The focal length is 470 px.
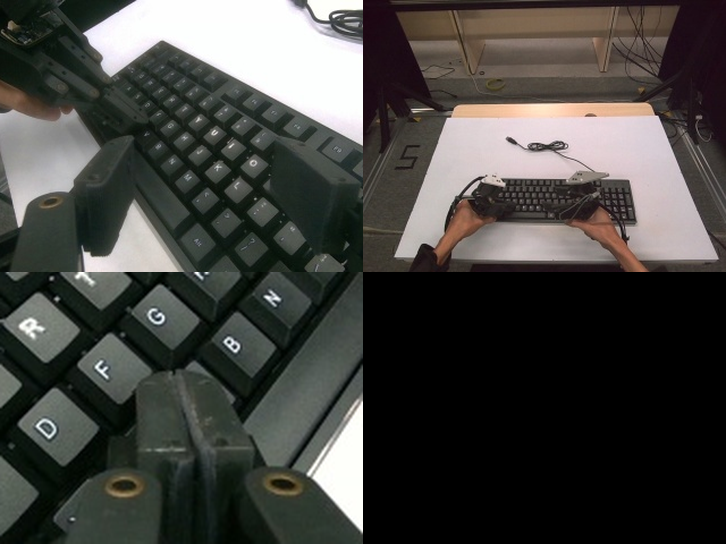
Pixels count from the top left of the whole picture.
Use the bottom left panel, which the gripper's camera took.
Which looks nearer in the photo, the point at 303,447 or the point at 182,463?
the point at 182,463

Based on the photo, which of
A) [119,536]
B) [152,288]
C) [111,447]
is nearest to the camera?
[119,536]

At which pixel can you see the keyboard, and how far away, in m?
(35,322), 0.105 m

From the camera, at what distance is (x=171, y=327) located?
11.5 centimetres

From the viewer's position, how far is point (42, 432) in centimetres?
10.0

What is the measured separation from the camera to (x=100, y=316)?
111mm

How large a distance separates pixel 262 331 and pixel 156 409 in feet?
0.172

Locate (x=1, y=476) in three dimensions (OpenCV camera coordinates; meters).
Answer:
(-0.037, 0.014, 0.095)

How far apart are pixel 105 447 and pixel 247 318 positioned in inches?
2.02

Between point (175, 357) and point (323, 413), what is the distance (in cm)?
4.2

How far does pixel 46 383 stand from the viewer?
0.106 m

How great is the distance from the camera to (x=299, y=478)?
70 millimetres

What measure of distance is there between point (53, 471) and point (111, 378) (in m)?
0.025

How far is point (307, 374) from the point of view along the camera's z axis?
12.7 centimetres

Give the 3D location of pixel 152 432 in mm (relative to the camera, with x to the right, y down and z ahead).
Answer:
(-5, 4, 77)

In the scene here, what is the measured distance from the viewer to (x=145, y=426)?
7.9cm

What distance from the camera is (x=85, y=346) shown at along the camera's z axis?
0.112 m

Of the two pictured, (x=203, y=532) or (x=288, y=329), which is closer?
(x=203, y=532)
